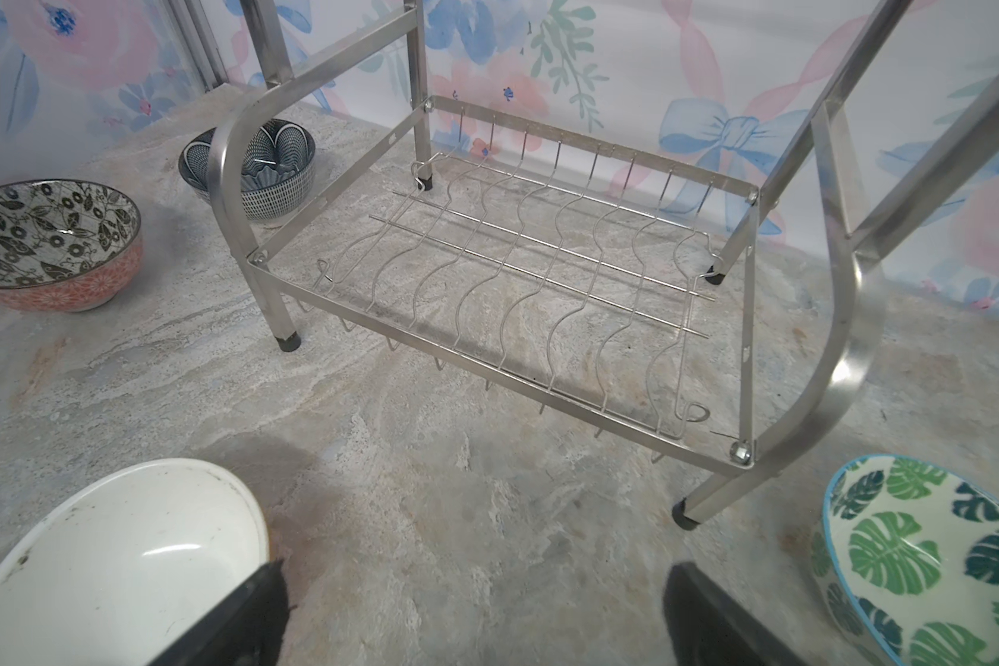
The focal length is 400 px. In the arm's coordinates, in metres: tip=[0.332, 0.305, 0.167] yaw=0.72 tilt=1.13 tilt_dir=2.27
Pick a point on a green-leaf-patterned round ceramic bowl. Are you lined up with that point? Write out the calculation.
Green-leaf-patterned round ceramic bowl: pixel (950, 595)
Going straight down, the gripper lands at: (460, 642)
Gap right in the picture: about 0.279 m
Gap up in the picture: about 0.019 m
Picture right, in the arm's axes = (cos(yaw), sin(yaw)) = (cos(0.72), sin(0.72)) = (0.752, 0.659)
Picture up, in the arm's axes = (-sin(yaw), cos(yaw)) = (-0.659, 0.752)
Move = gap right * picture right + gap up * picture up = 0.279 * (0.752, 0.659) + 0.019 * (-0.659, 0.752) = (0.197, 0.198) m
Target = tip + move = (0.332, 0.305) + (0.197, 0.198) = (0.529, 0.503) m
Length of the move = sqrt(0.197^2 + 0.198^2) = 0.279 m
Lined up (within 0.02 m)? 0.279 >= 0.02, so no
